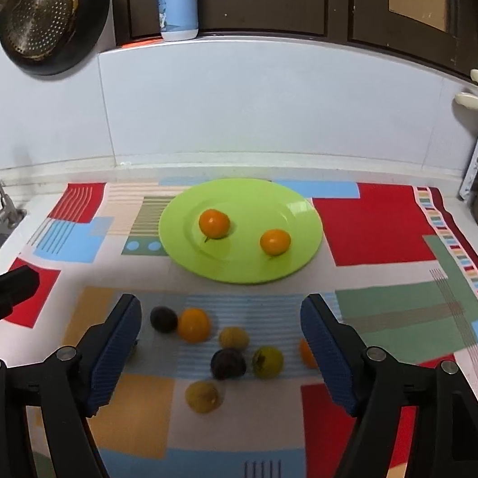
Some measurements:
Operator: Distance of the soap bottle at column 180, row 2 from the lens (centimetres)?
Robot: About 30.5 centimetres.
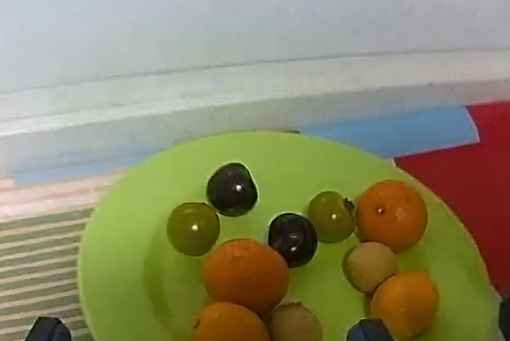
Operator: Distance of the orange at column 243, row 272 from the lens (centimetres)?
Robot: About 25.0 centimetres.
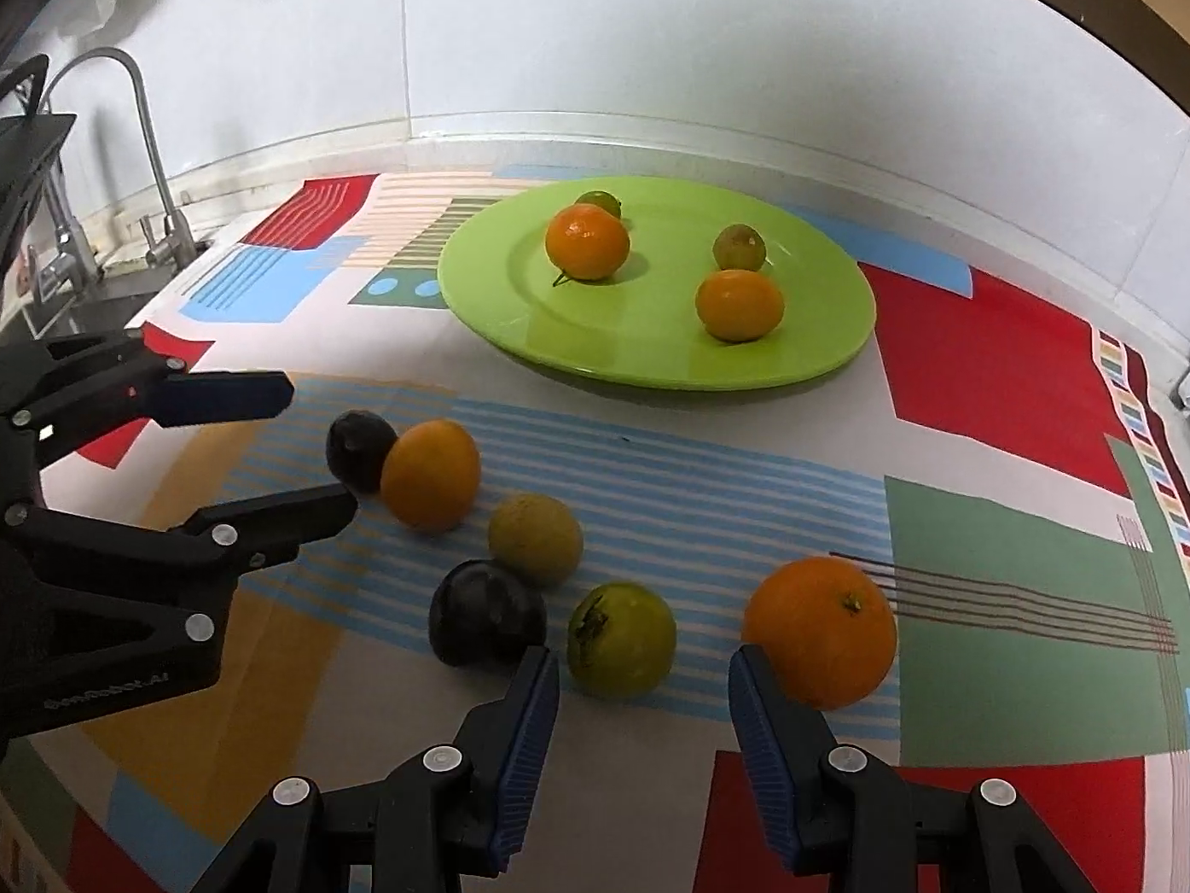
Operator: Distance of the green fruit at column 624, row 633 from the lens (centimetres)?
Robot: About 11.8 centimetres.
